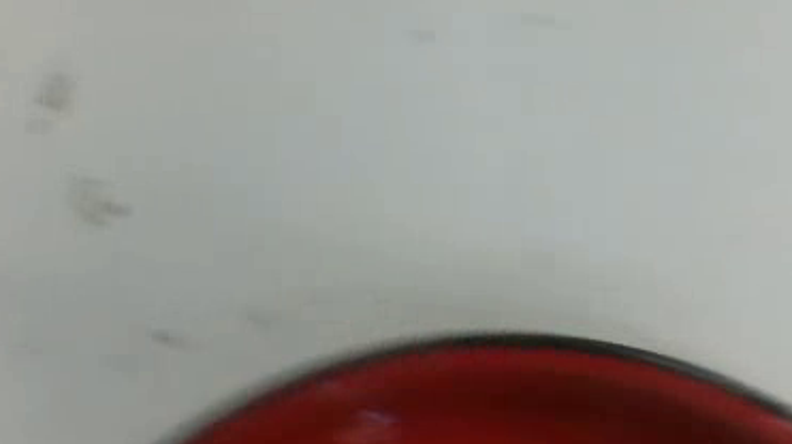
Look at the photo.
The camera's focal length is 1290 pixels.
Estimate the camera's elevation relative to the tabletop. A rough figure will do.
0.32 m

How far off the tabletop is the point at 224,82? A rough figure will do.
0.00 m

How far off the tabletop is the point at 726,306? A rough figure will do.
0.00 m

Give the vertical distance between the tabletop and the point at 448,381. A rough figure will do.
0.03 m

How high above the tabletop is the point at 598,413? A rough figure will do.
0.02 m

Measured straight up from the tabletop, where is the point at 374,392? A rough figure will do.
0.03 m

